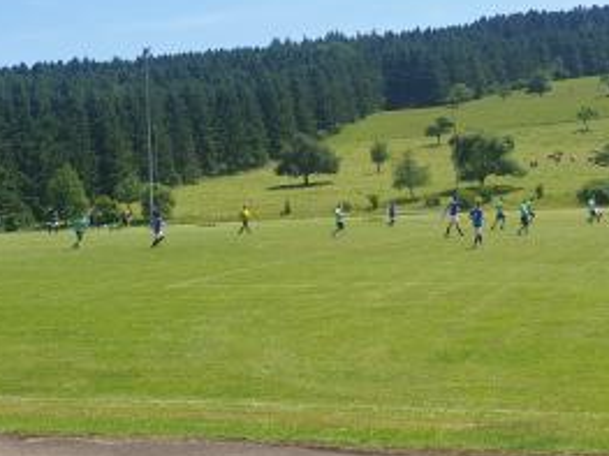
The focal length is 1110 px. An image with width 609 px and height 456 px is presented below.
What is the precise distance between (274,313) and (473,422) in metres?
12.1

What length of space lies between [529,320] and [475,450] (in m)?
11.4

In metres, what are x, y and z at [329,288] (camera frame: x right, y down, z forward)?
(0.70, 1.61, 30.12)

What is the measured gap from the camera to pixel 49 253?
50.9 meters

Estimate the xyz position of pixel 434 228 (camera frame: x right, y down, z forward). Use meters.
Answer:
(7.72, 0.01, 65.83)

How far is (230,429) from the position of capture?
41.7ft

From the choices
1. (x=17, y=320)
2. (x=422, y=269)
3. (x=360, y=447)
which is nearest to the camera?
(x=360, y=447)

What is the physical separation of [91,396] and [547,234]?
132ft

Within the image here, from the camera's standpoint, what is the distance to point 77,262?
43834 mm

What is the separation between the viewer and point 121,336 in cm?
2227

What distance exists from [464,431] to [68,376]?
27.1 ft

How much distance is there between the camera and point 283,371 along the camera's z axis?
1796 centimetres

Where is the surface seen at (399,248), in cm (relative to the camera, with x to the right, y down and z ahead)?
(395, 86, 4605)

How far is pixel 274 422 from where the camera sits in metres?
13.3

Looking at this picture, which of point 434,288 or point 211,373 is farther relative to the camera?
point 434,288

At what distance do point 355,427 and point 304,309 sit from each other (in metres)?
13.0

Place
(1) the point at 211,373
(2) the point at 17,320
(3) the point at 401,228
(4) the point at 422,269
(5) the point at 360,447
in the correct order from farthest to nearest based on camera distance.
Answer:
(3) the point at 401,228 > (4) the point at 422,269 > (2) the point at 17,320 > (1) the point at 211,373 > (5) the point at 360,447

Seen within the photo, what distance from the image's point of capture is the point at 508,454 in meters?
10.9

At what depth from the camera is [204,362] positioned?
19085 mm

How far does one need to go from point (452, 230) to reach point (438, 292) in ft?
111

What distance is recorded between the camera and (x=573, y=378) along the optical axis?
53.4 ft

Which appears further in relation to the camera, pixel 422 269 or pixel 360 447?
pixel 422 269

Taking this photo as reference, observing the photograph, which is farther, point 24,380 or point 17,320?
point 17,320
